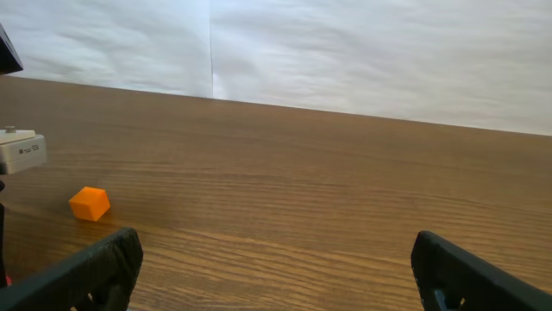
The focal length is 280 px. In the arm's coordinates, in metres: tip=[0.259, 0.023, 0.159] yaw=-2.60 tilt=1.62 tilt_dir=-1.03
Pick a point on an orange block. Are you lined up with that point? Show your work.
Orange block: at (90, 205)
Where the gripper would land if lowered straight down: below the image
Gap right in the image ≈ -0.208 m
Gap up in the image ≈ 0.154 m
Image right, in the arm's axes = (cos(yaw), sin(yaw)) = (cos(-2.60), sin(-2.60)) = (-0.857, -0.516)
Image up, in the arm's axes = (-sin(yaw), cos(yaw)) = (0.516, -0.857)
Move = gap right × image right + gap up × image up = -0.208 × (-0.857, -0.516) + 0.154 × (0.516, -0.857) = (0.258, -0.025) m
New position = tip + move = (0.259, 0.023) + (0.258, -0.025) = (0.517, -0.002) m
Distance to move = √(0.258² + (-0.025)²) = 0.259 m
Lined up (within 0.02 m)? 0.259 ≥ 0.02, so no
